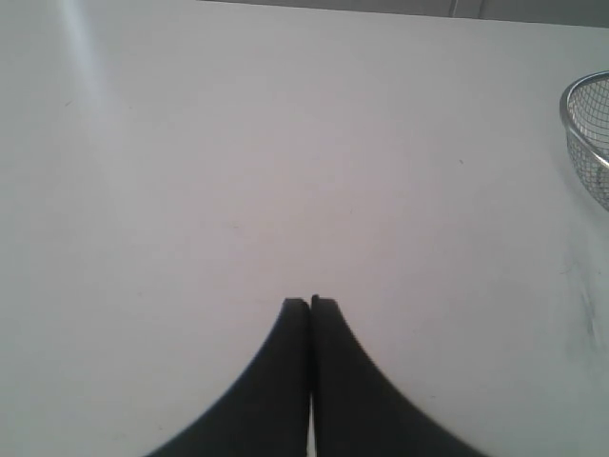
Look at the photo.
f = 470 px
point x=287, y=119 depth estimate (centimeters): 43.1
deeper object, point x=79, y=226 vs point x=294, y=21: point x=294, y=21
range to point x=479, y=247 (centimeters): 31.9
